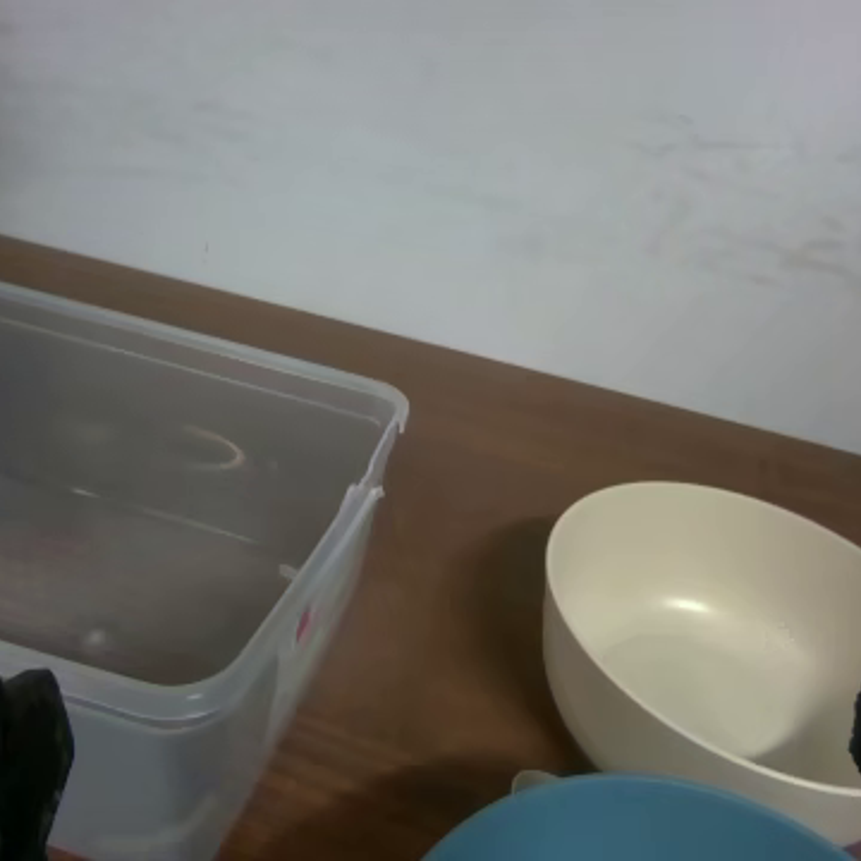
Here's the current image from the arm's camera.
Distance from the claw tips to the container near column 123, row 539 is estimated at 315 mm.
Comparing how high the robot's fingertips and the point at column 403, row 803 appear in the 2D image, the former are higher.
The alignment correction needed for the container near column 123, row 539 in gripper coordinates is 154 mm left and 131 mm down.
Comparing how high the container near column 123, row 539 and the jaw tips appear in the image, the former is higher.
